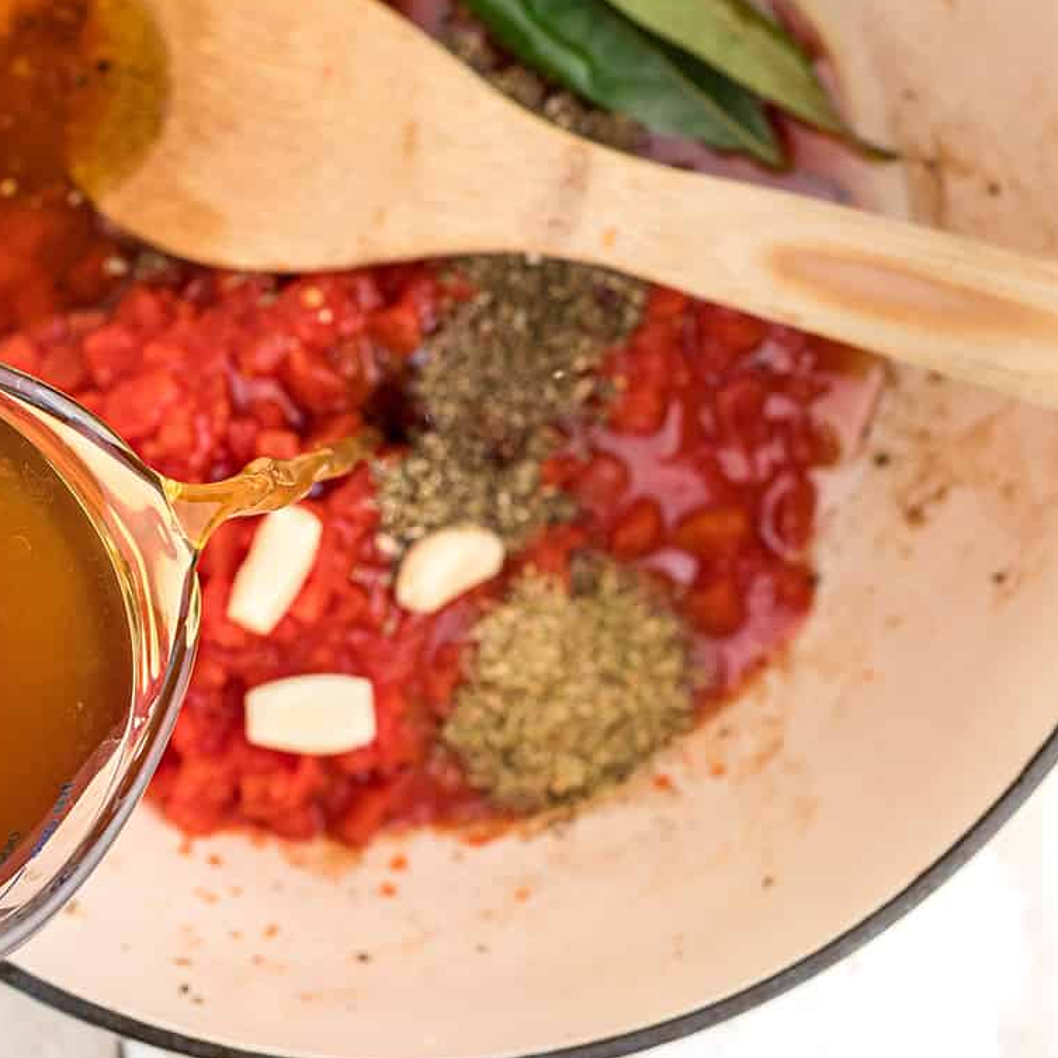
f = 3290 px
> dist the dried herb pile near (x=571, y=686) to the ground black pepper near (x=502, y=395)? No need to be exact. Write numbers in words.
five centimetres
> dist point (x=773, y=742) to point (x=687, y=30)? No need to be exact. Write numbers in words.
thirteen centimetres
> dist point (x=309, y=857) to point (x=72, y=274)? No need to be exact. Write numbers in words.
eleven centimetres
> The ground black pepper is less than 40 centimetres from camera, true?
nope
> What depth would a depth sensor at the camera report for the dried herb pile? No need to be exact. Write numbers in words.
fifty-eight centimetres
